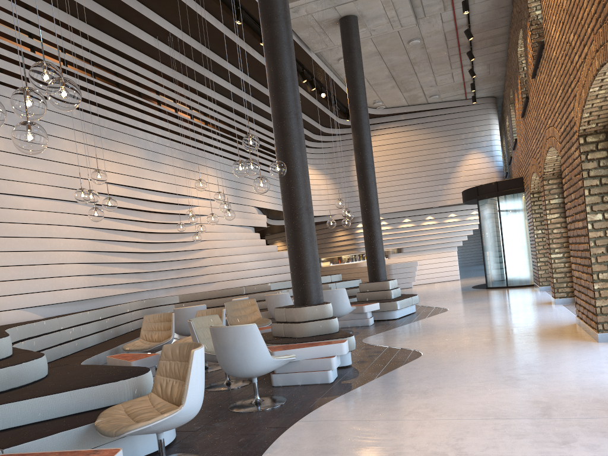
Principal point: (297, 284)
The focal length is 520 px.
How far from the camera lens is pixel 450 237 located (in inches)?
777

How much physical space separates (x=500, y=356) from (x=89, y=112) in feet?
22.7

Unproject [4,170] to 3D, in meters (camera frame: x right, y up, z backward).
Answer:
(-3.66, 1.42, -6.53)

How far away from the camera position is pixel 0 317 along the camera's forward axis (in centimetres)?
627

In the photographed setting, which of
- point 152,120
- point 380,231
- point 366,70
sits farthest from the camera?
point 366,70

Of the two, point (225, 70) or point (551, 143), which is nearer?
point (551, 143)

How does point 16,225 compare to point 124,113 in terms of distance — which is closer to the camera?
point 16,225

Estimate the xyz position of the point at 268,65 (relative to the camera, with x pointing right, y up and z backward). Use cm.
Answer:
(-36, 266, -635)

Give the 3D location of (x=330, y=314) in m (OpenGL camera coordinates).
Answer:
(0.39, -0.36, -6.27)

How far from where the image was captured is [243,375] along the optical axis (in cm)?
451

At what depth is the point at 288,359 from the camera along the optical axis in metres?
4.64

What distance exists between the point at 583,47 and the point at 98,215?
5127mm

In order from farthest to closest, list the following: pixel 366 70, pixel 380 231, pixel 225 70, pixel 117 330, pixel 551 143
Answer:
1. pixel 366 70
2. pixel 225 70
3. pixel 380 231
4. pixel 117 330
5. pixel 551 143

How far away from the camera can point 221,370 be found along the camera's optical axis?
6642 mm

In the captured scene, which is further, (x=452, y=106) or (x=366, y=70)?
(x=452, y=106)

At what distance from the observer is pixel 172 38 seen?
31.0 ft

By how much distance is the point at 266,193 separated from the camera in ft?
47.3

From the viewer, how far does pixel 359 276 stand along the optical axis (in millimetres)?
19380

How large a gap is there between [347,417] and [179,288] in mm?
7594

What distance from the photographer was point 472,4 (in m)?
10.8

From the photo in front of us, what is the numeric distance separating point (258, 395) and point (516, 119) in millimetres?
11569

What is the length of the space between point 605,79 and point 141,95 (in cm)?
776

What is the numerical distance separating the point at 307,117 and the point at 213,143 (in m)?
5.18
